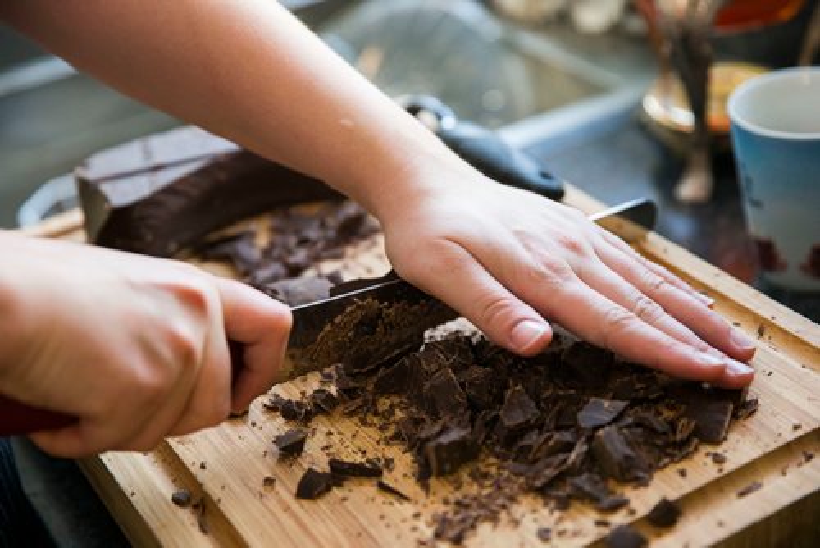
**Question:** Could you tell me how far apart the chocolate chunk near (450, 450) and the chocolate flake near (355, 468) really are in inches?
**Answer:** 1.8 inches

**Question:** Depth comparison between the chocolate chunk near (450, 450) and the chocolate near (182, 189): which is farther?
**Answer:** The chocolate

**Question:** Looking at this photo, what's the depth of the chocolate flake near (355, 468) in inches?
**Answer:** 29.1 inches

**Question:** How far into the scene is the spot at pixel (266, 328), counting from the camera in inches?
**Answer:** 27.4 inches

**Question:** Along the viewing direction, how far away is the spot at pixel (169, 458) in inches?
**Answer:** 30.7 inches

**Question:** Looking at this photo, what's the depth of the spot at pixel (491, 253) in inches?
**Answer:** 30.4 inches

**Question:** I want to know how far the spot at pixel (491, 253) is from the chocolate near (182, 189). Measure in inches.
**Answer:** 10.1 inches

